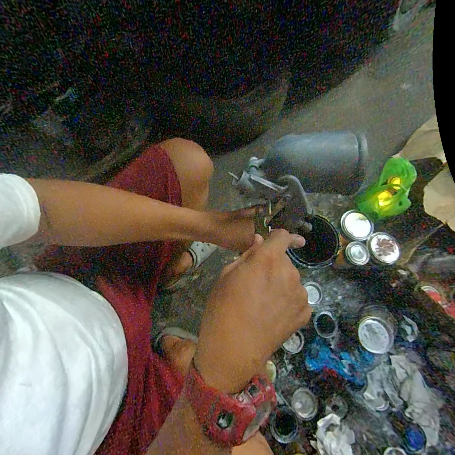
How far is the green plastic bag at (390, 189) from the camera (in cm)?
77.2
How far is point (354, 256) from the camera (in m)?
0.738
